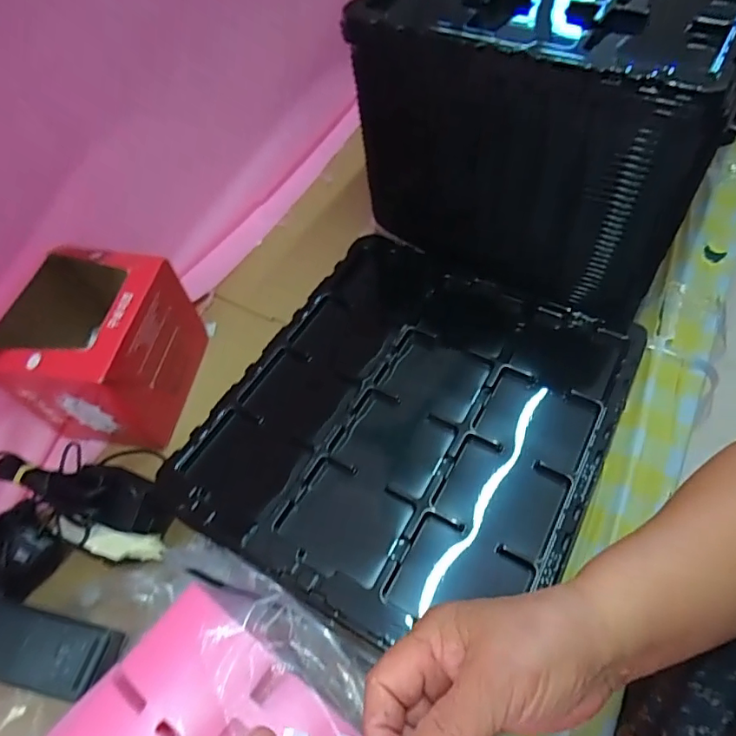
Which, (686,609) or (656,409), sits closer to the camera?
(686,609)

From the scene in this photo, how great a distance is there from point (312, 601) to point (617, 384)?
332 mm

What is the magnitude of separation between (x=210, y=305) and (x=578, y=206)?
0.451m

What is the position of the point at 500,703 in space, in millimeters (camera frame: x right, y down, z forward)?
(56, 141, 210)

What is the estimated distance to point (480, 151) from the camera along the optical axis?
52.5 centimetres

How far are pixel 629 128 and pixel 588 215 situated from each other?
0.125 metres

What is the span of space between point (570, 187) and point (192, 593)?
508 mm

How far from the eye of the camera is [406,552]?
1.339 ft

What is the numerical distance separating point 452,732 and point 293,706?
0.189 metres

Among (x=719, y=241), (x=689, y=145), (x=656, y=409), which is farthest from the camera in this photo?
(x=719, y=241)

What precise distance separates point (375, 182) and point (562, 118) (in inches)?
9.28

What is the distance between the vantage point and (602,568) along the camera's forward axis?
0.833 ft

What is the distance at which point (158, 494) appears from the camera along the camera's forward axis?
450 millimetres

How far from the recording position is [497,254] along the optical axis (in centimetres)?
63.9

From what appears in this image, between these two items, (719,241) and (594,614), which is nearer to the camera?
(594,614)

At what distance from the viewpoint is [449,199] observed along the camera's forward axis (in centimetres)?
60.2

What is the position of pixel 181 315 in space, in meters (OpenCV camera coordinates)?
(-0.201, -0.057, 0.561)

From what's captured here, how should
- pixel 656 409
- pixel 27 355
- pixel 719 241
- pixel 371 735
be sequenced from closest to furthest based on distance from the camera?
pixel 371 735
pixel 27 355
pixel 656 409
pixel 719 241

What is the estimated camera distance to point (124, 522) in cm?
46.1

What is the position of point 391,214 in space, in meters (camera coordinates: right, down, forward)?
(0.030, -0.194, 0.649)

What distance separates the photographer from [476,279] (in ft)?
1.826

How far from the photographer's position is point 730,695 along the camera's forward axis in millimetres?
264
